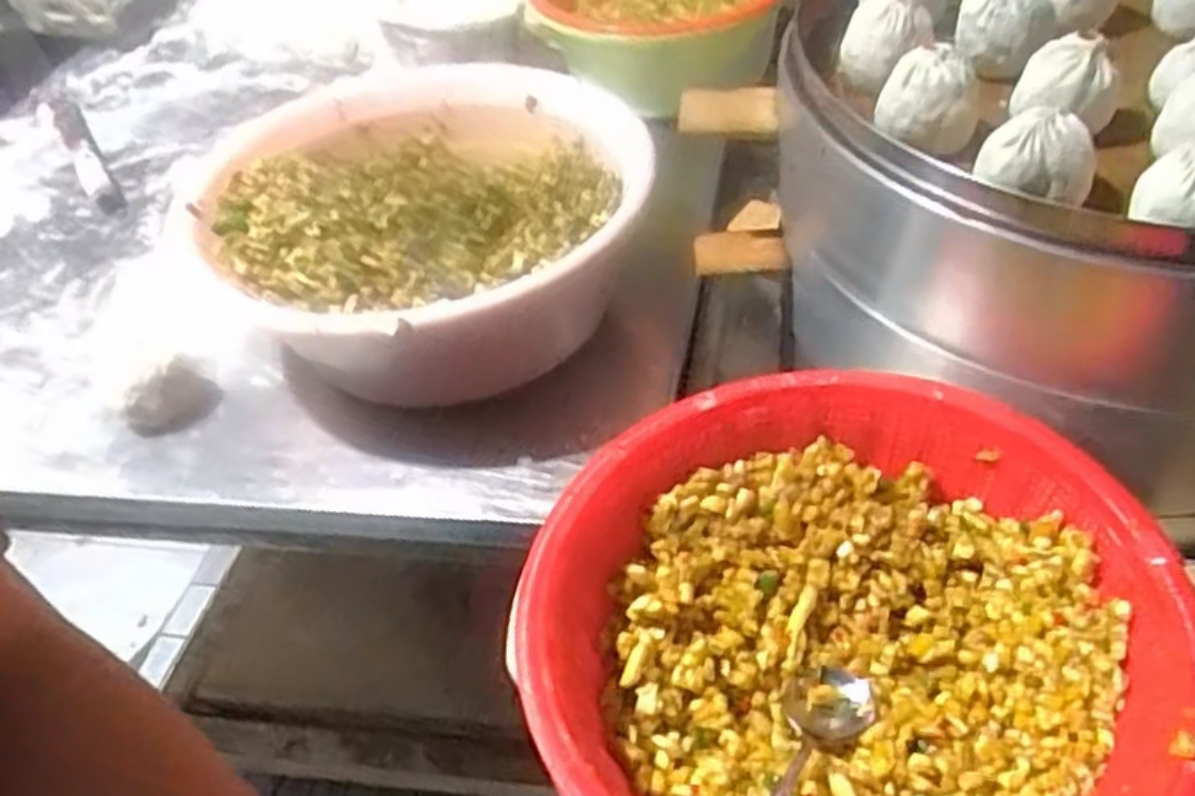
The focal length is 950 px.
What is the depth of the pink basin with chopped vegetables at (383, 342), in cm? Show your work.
Edge pixels: (167, 228), (640, 228)
True span ≈ 38.2 cm
Span in pixels = 640 - 167 = 473 px
Depth = focal length * true span / span in pixels = 950 * 38.2 / 473 = 76.7 cm
